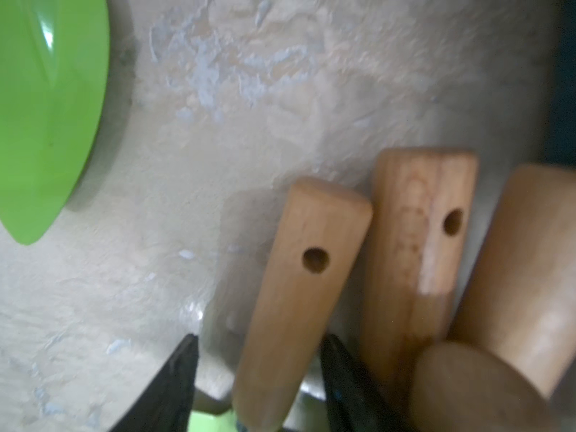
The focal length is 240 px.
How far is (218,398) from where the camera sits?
101 mm

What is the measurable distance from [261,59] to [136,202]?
0.073 meters

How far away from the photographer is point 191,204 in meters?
0.094

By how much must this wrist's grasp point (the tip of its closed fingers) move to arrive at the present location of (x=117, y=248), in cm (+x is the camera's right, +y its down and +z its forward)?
(-6.3, -3.5, 0.0)

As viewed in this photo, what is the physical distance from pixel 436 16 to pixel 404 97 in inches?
1.05

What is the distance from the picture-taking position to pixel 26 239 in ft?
0.262

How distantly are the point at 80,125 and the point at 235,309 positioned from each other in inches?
3.50

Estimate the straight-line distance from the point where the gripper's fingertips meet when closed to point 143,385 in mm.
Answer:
58

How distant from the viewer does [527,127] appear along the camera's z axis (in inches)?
3.53

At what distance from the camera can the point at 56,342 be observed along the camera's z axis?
101 millimetres

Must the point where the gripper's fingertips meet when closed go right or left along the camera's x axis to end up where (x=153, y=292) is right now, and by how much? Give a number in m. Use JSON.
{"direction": "left", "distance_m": 0.047}

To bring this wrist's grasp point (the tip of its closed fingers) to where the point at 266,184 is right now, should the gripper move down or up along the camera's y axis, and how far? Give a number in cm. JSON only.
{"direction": "up", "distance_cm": 6.0}

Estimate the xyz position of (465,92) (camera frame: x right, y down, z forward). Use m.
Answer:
(0.060, -0.040, 0.089)

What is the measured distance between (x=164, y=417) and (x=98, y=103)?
0.098 m

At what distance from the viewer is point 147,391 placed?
6.4cm

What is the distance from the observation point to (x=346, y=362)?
81 millimetres

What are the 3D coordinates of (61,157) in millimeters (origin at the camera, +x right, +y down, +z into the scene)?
(-86, -21, 83)

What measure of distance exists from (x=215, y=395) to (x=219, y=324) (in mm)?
29

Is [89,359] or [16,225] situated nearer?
[16,225]

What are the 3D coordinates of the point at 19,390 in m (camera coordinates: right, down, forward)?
(-0.127, 0.078, 0.104)

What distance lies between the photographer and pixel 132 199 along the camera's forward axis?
9.4 centimetres

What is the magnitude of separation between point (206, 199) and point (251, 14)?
6.7 cm

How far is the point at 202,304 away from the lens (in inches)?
3.84
